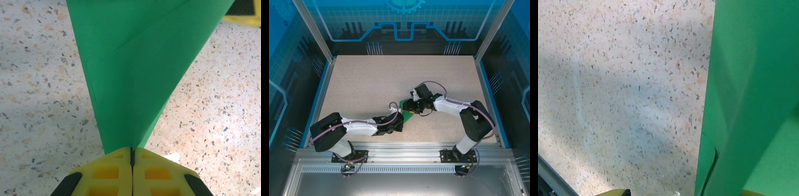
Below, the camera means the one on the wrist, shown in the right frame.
Operator: Where along the depth axis is point (x=594, y=57), counting from the camera, in centimetres?
Robot: 23.9
Operator: Depth to point (x=636, y=132), please. Measure in centimetres.
Robot: 21.3
Operator: between point (x=551, y=112) and point (x=634, y=48) which is further from camera
Robot: point (x=551, y=112)
Operator: Can you tell how far point (x=540, y=102) is from the camera, in centimetres?
Robot: 37.8
